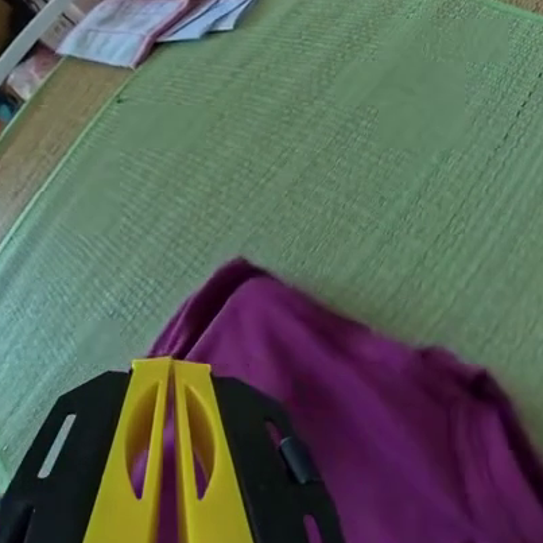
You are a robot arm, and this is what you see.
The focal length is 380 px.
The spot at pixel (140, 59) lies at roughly 62.4 centimetres from the camera.
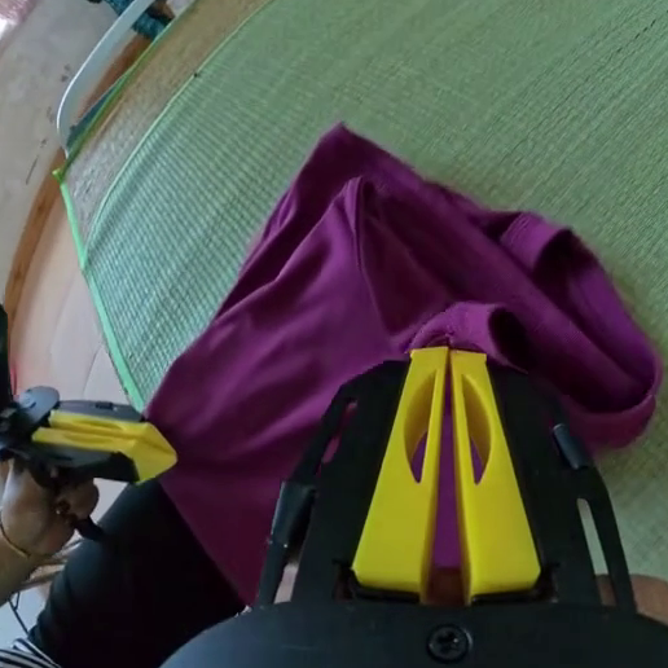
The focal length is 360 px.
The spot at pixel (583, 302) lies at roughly 21.4 centimetres from the camera.
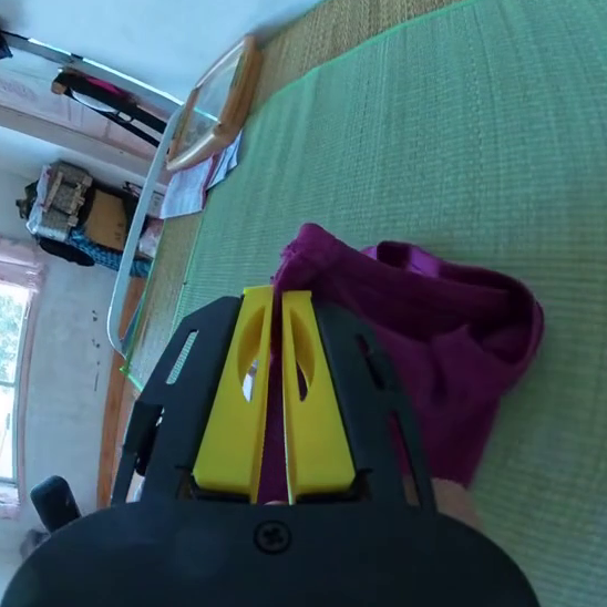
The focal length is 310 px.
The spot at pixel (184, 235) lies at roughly 95.2 centimetres from the camera.
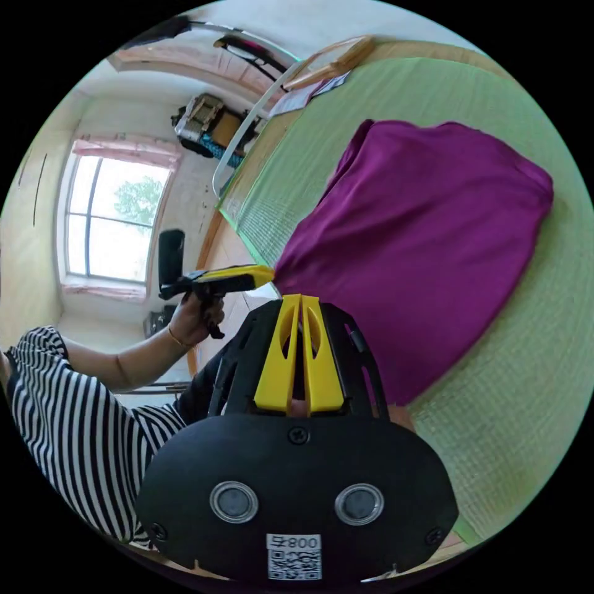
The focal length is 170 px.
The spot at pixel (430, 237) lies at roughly 17.6 centimetres from the camera.
